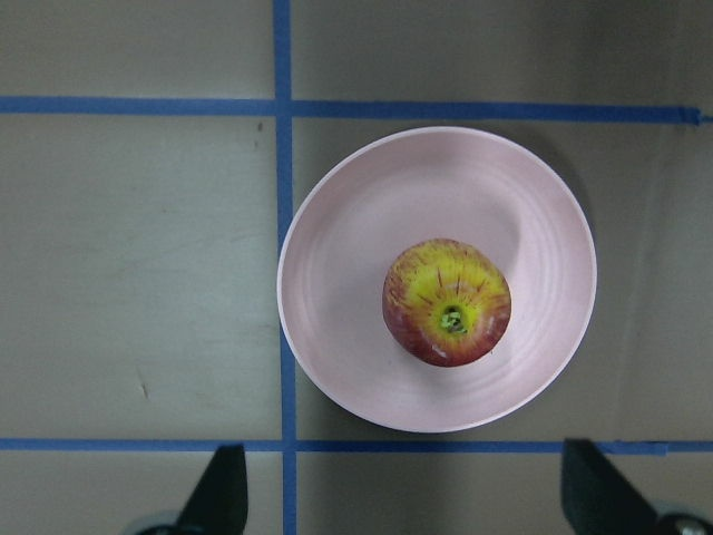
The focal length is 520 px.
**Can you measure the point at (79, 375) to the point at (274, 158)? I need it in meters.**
0.208 meters

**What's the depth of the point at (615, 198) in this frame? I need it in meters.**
0.332 meters

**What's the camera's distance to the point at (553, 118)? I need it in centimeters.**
31.8 centimeters

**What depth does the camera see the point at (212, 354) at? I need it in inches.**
14.2 inches

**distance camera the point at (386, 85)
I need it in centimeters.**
31.2 centimeters

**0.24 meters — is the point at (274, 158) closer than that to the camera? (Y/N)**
N

